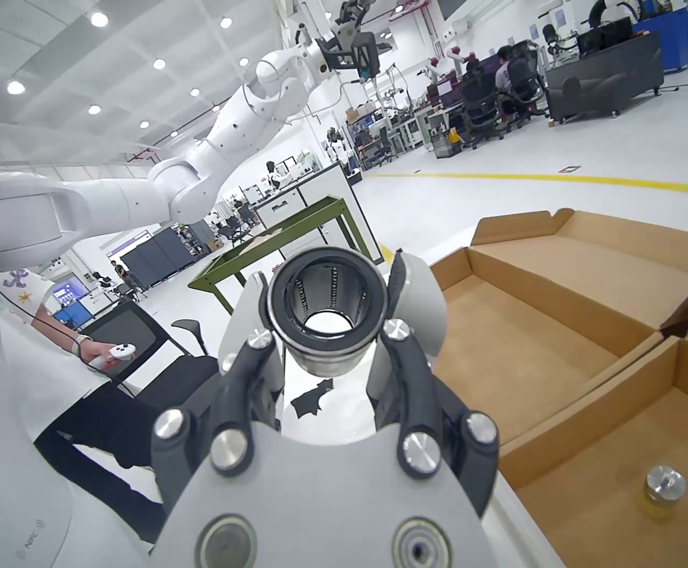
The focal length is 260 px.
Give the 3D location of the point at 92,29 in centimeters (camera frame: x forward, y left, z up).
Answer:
(294.0, 327.0, 328.6)

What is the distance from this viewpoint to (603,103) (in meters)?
2.20

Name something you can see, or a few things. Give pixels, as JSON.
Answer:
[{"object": "knob", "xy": [664, 484]}, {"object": "bearing", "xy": [328, 311]}]

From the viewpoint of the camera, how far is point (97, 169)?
5701 millimetres

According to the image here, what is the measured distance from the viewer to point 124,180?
43.6 cm

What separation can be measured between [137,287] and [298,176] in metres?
4.36

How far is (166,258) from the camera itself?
5.59m

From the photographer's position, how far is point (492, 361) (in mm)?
348

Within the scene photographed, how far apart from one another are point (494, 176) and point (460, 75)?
7.391 feet

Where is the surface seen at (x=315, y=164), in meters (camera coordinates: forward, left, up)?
(5.772, 0.494, 2.496)

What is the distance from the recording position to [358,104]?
5852 millimetres

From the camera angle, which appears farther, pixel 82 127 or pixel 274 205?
pixel 82 127

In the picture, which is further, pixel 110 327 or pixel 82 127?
pixel 82 127

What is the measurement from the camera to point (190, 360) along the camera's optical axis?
3.935 feet

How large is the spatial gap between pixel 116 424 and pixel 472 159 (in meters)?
4.04

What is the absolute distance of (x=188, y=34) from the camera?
387.7 centimetres

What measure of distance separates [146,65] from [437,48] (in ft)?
18.47

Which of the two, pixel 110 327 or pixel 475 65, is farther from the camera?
pixel 475 65
